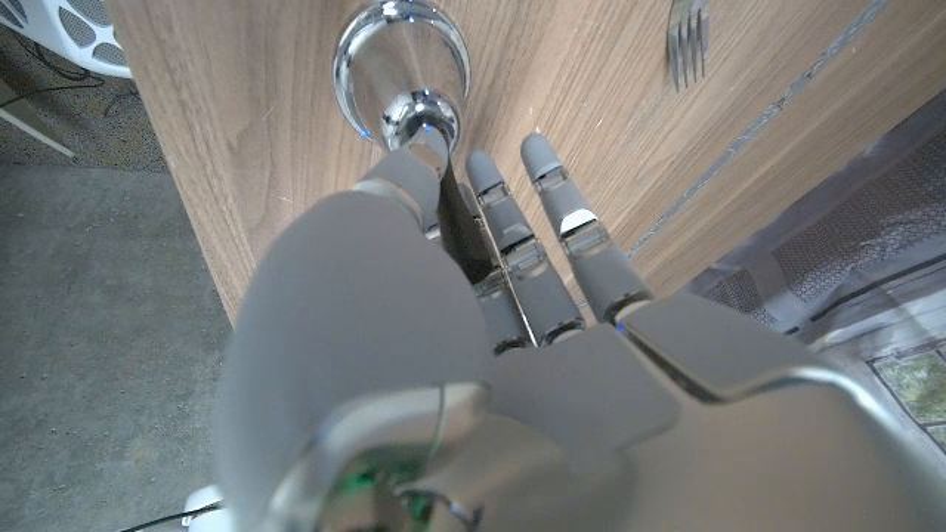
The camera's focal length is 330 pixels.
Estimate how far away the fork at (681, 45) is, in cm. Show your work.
Physical size ≈ 2.7 cm
Opposite edges: (668, 45), (707, 45)
Apparent size = 707 − 668 = 39 px
Distance from the camera = focal length × physical size / apparent size = 330 × 2.7 / 39 = 22.8 cm
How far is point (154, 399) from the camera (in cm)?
76.0
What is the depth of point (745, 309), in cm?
52.7
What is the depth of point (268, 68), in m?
0.162
